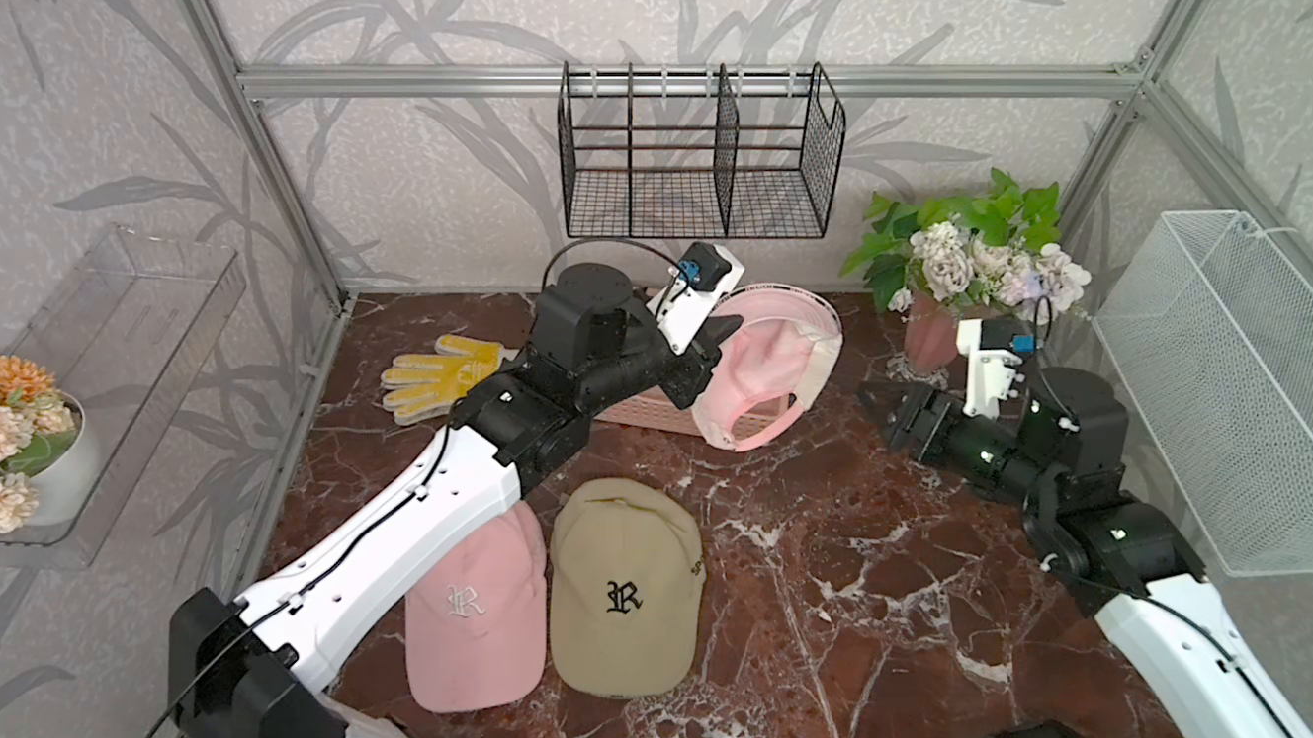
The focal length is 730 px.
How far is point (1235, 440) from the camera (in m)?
0.805
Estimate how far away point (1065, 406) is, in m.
0.531
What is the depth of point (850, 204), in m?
1.147
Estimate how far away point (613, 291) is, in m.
0.538
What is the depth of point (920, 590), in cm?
91.0
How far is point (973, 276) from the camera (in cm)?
85.6
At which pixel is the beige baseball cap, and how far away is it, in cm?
(626, 562), 83.0 cm
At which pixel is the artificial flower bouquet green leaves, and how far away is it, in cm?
(1000, 245), 87.0 cm
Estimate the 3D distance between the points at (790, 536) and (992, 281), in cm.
40.5
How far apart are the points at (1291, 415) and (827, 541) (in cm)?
49.4
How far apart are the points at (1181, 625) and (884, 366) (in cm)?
68.3
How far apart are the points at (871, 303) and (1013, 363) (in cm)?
27.4
